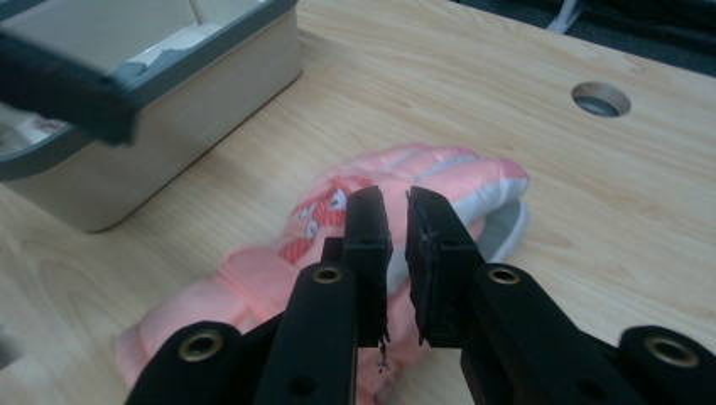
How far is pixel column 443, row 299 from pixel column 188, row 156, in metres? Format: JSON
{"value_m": 0.270}
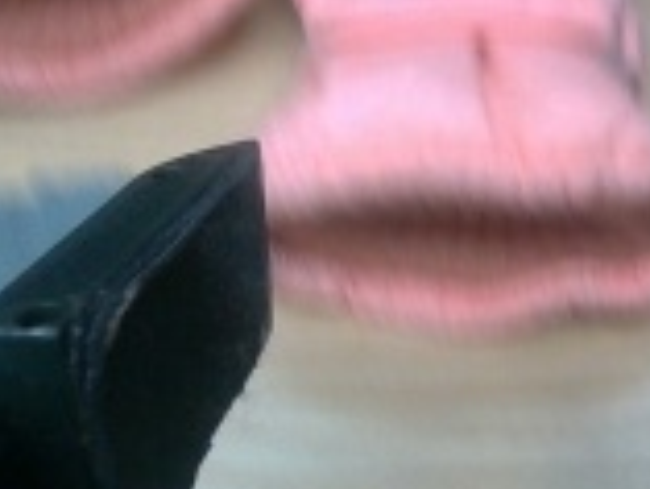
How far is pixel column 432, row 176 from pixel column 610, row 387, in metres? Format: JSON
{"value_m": 0.063}
